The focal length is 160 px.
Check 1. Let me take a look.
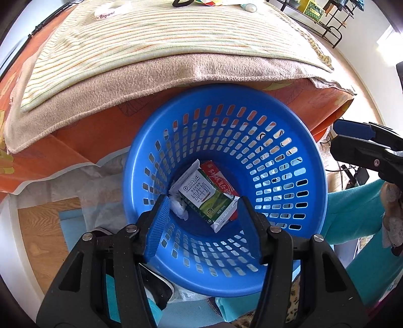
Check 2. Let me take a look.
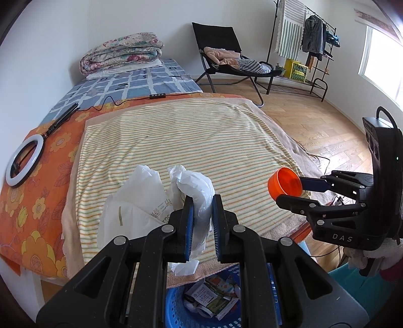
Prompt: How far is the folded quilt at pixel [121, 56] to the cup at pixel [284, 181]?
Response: About 55 inches.

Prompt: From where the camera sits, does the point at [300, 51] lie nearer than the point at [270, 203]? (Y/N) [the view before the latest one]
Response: Y.

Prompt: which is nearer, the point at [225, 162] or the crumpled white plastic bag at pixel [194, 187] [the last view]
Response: The crumpled white plastic bag at pixel [194, 187].

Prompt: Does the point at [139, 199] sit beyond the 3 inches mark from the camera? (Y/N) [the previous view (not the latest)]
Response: Y.

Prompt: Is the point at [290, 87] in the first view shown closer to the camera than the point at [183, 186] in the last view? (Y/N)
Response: N.

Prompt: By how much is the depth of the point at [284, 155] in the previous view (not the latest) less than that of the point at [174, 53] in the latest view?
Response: 50 inches.

